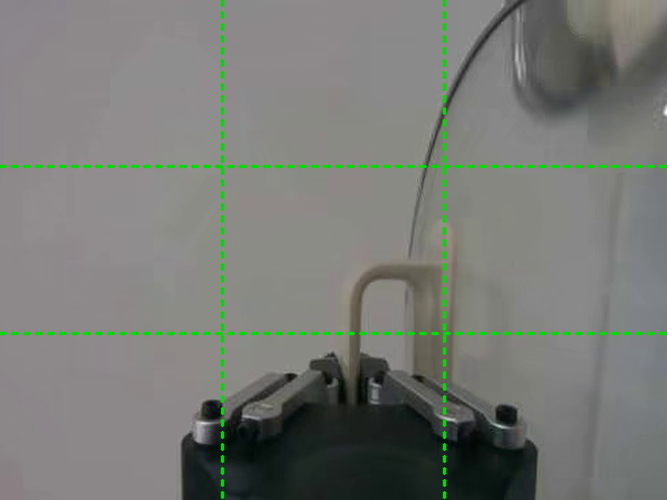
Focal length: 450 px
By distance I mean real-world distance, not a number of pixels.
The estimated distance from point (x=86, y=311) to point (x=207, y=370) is 17.7 centimetres.
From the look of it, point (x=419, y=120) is 57.2 centimetres from the camera.
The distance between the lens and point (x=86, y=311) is 57.8 centimetres.
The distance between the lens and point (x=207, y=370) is 57.5 centimetres.
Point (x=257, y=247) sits 57.9 centimetres from the camera.
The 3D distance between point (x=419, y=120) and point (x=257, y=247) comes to 26.4 centimetres.
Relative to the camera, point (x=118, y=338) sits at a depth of 58.0 centimetres.
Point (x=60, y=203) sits 58.0 centimetres from the camera.
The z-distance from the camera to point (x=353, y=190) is 57.5 centimetres.
